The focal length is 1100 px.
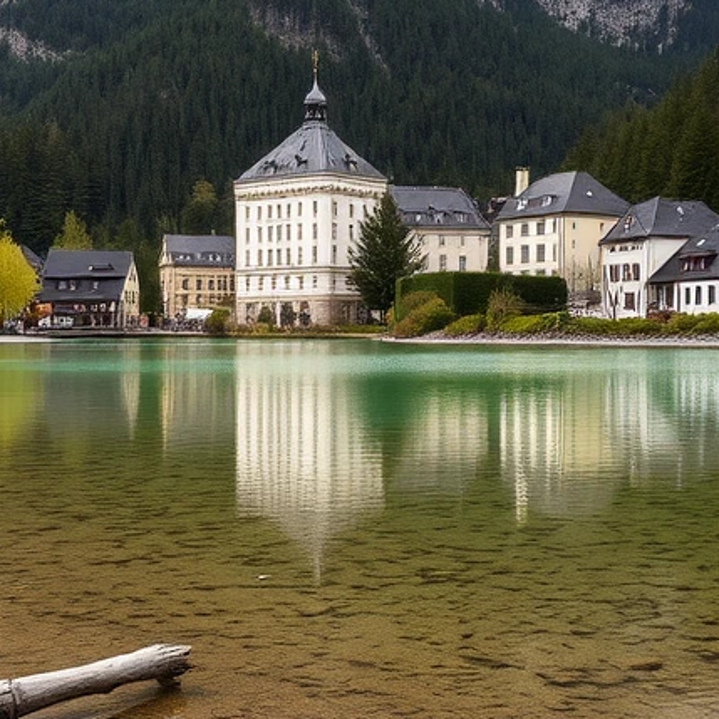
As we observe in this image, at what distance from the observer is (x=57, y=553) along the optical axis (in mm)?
11190

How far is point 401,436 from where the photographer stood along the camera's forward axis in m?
21.4

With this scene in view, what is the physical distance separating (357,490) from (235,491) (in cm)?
167

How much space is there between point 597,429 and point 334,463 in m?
7.11

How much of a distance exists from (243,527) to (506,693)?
19.6ft

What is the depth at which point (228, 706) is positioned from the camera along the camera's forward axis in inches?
274

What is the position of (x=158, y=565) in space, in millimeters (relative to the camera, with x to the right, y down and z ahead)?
(-1945, 1995, 10665)

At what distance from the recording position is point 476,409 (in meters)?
27.0

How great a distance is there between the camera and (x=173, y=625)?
8629 millimetres

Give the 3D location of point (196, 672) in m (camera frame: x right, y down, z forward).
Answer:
(-1.12, 2.15, 7.59)

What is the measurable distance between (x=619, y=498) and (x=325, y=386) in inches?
884

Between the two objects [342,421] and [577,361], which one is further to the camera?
[577,361]

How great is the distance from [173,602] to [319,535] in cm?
301

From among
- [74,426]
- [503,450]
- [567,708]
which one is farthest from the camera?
[74,426]

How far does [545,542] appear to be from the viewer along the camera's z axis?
38.6ft

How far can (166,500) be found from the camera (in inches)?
567

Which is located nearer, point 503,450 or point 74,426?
point 503,450

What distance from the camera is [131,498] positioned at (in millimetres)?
14557

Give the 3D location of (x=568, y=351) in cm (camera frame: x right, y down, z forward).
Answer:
(1244, -47, 6589)

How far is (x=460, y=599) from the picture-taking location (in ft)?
31.0

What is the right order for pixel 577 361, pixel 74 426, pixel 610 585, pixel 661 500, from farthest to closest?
1. pixel 577 361
2. pixel 74 426
3. pixel 661 500
4. pixel 610 585

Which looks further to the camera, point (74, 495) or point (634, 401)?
point (634, 401)

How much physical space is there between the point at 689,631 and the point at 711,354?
179 ft
